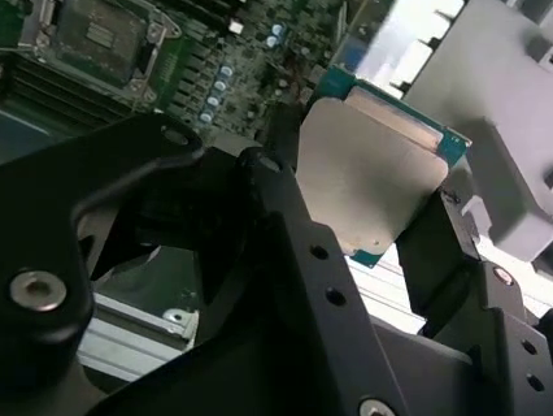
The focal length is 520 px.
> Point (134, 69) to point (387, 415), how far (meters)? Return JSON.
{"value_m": 0.369}
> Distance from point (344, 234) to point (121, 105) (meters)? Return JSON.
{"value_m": 0.303}
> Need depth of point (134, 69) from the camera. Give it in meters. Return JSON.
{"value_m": 0.388}
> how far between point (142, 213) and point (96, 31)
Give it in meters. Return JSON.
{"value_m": 0.319}
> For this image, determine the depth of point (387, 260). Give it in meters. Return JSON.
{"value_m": 0.483}
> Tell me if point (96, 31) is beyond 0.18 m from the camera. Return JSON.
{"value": true}
